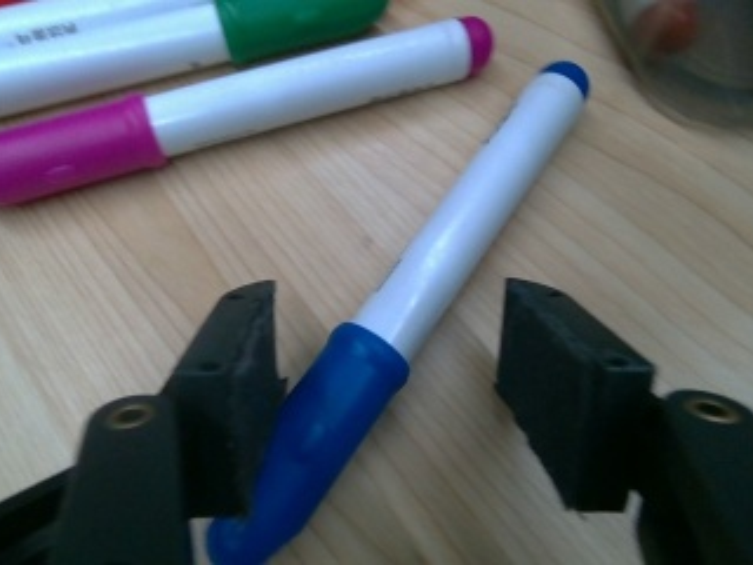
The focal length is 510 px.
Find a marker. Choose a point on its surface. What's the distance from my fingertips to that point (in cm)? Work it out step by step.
Where the fingertips would meet: pixel (387, 312), depth ~ 11.2 cm
Marker: pixel (38, 158), depth ~ 11.4 cm
Ahead = object depth - fingertip depth = 11.4 - 11.2 = 0.2 cm
Right of the fingertips ~ -7.8 cm
Down from the fingertips ~ -3.4 cm
Total distance = sqrt(ahead**2 + right**2 + down**2) = sqrt(0.2**2 + (-7.8)**2 + (-3.4)**2) = 8.5 cm
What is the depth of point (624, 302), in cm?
11.6
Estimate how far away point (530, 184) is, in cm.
12.1
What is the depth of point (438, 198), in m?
0.127
